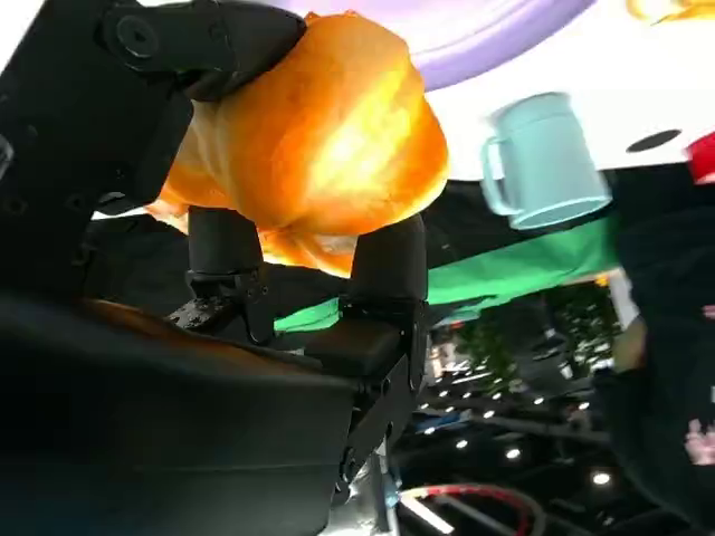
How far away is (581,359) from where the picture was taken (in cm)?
371.1

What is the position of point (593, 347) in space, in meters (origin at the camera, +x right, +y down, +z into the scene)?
(1.994, 0.641, 3.682)

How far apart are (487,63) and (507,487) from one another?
3191 millimetres

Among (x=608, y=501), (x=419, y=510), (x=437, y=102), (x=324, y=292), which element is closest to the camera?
(x=437, y=102)

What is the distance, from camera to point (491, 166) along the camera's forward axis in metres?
0.364

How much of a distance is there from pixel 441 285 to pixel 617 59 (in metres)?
0.558

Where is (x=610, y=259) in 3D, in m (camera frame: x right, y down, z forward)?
(0.551, -0.028, 0.950)

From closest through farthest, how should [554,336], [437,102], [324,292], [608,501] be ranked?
[437,102] → [324,292] → [554,336] → [608,501]

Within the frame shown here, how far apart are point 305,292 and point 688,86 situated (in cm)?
56.9

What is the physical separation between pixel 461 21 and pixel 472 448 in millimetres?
3260

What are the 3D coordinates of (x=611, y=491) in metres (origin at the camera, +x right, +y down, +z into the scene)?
(1.437, 1.248, 2.455)

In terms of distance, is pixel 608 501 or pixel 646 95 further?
pixel 608 501

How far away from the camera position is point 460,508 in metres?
2.799

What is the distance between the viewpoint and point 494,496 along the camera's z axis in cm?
285.0

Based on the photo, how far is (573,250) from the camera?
35.80 inches

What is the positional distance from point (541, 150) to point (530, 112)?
0.034 m

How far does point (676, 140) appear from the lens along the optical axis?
521 millimetres

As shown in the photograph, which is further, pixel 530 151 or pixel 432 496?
pixel 432 496

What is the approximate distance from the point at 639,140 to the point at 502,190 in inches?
10.12

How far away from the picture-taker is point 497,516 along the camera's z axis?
9.126 feet

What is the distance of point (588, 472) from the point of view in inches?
101.44

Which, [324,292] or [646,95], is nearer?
[646,95]

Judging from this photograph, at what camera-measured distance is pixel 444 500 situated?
2.906 metres
